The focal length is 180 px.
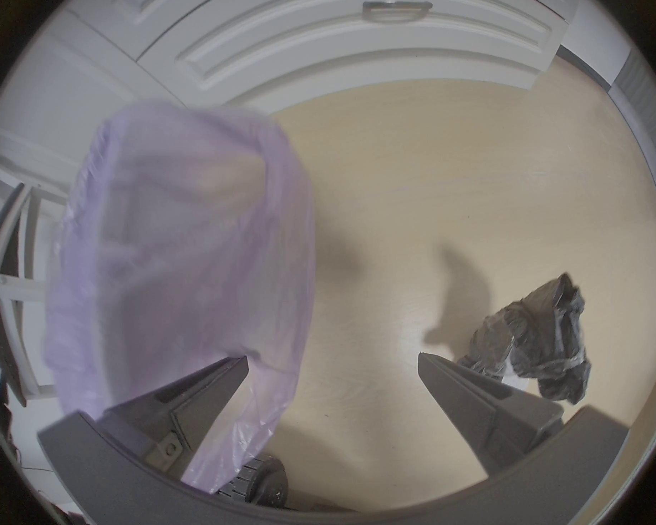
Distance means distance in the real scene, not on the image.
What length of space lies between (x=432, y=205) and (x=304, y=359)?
0.291 metres

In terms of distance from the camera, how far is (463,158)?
231 millimetres

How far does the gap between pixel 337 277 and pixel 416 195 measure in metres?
0.165

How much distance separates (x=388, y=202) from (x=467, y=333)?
0.214m

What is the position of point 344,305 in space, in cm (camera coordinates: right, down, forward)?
(2.2, 5.9, 25.1)

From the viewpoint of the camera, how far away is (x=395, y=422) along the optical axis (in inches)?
8.27

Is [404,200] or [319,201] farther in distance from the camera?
[319,201]

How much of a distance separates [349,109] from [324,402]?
0.500 metres

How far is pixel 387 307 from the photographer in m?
0.236

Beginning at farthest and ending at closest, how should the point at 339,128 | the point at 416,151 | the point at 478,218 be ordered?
the point at 339,128, the point at 416,151, the point at 478,218

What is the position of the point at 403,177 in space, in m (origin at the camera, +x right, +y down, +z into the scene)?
(0.113, -0.127, 0.250)

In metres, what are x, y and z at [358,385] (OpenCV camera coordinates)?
(0.043, 0.175, 0.231)

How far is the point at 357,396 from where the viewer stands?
229mm

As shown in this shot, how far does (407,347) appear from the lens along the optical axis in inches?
8.78

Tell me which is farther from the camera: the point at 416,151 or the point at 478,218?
the point at 416,151

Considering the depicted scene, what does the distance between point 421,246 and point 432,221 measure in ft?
0.129

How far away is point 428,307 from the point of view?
22.3 centimetres

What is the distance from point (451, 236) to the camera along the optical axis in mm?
226

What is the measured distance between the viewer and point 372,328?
0.780ft

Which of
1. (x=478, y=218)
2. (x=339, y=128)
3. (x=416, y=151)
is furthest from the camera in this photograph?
(x=339, y=128)

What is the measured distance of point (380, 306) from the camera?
23.9 cm

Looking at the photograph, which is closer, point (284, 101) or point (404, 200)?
point (404, 200)

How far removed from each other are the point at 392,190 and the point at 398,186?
11 mm
